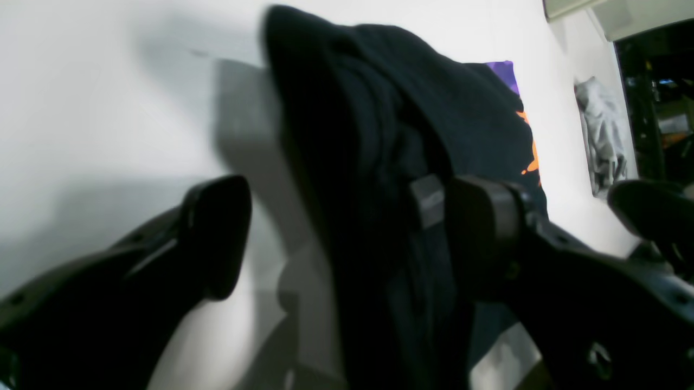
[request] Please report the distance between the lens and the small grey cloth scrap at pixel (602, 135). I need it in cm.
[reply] 50.3
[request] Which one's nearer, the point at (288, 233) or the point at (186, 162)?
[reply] point at (186, 162)
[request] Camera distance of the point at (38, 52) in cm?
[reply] 9.8
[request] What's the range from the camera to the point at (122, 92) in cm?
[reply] 11.1
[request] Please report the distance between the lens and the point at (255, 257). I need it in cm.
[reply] 13.3
